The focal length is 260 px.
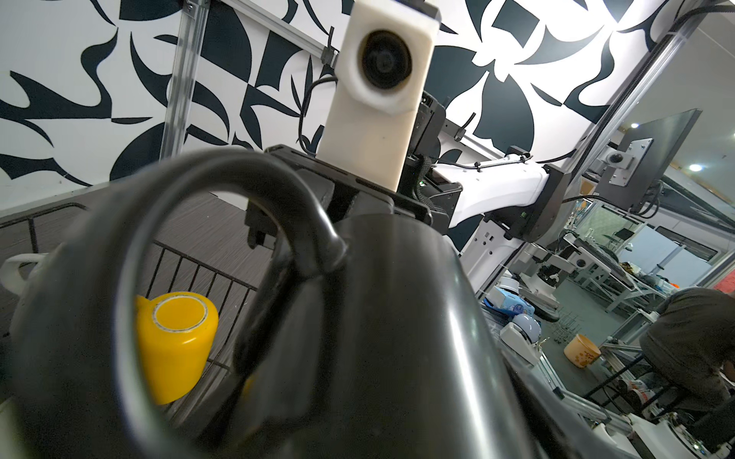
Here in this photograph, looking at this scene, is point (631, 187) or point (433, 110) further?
point (631, 187)

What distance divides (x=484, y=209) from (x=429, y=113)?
0.546 feet

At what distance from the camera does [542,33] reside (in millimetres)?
611

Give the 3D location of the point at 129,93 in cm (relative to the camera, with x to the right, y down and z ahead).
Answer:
(-54.8, -26.1, 56.6)

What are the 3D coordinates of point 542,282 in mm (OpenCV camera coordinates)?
(809, 288, 1257)

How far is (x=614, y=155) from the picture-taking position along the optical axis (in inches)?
26.00

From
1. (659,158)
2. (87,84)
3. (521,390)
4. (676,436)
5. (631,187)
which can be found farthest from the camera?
(676,436)

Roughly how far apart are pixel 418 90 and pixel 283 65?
69.2 centimetres

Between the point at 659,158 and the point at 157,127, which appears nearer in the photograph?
the point at 659,158

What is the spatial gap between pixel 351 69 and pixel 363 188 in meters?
0.05

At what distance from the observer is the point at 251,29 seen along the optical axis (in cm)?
63.4

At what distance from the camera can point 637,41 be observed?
1.988 feet

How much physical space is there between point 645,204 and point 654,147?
133mm

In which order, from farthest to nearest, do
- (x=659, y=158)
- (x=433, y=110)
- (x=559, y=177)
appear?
(x=659, y=158) → (x=559, y=177) → (x=433, y=110)

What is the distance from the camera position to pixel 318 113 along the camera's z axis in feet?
2.28

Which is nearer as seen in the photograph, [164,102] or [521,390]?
[521,390]

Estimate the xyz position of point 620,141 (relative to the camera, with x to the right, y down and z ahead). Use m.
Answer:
(0.692, -0.207, 0.727)

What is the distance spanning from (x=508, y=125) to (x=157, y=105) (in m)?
0.91

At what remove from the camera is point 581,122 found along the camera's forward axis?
0.67m

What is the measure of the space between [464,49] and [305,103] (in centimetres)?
41.7

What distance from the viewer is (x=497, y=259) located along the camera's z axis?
17.08 inches

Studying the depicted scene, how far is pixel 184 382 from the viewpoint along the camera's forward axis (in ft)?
0.99

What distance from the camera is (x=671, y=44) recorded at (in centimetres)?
58.4
